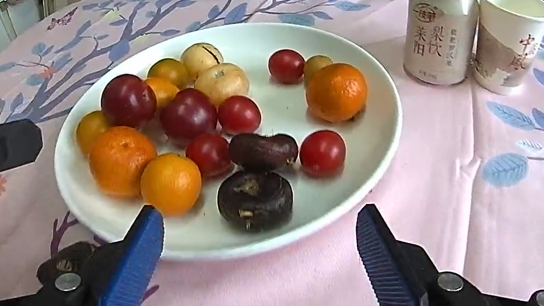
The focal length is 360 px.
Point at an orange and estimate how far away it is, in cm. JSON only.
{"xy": [120, 152], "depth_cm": 21.1}
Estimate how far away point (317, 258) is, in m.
0.188
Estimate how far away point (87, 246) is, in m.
0.183
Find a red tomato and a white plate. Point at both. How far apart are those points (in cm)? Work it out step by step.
Red tomato: at (322, 154), depth ≈ 21.2 cm
White plate: at (199, 233), depth ≈ 20.2 cm
Gap across the image ≈ 8.6 cm
Depth gap = 21.2 - 20.2 = 1.0 cm
Straight-line distance = √(gap across the image² + depth gap²) = √(8.6² + 1.0²) = 8.7 cm
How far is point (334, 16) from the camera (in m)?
0.415
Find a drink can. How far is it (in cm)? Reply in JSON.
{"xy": [441, 2], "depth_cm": 25.1}
